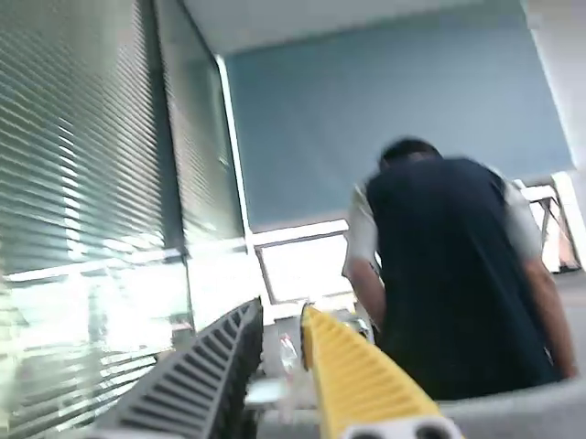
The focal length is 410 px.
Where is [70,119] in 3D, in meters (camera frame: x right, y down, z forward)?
(-0.454, -0.206, 0.845)

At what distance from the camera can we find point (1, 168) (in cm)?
64.6

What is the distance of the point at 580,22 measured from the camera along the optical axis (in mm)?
2269

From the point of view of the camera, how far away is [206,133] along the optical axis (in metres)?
1.812

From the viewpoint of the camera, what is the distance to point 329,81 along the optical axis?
2.227m

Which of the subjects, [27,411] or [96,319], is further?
[96,319]

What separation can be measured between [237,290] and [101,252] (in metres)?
0.990

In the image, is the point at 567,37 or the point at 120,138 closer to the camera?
the point at 120,138

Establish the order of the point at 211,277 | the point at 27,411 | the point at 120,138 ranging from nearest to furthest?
the point at 27,411
the point at 120,138
the point at 211,277

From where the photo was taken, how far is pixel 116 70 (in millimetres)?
1072

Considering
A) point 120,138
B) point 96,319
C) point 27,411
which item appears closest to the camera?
point 27,411

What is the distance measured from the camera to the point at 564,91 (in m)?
2.231

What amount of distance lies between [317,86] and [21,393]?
77.07 inches

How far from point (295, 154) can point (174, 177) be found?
3.168 feet

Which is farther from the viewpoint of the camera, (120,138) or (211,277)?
(211,277)

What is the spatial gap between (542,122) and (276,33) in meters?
1.470

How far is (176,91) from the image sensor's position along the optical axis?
149.8 centimetres

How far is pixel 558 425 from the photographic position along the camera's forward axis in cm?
46.4

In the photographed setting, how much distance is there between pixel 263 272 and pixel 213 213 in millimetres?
661

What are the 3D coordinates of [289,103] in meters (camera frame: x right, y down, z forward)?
(-0.022, -0.625, 2.214)

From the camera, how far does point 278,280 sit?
226.7 centimetres

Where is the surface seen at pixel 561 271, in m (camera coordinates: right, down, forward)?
(1.397, 0.266, 2.164)

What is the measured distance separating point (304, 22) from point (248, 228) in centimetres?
108.3
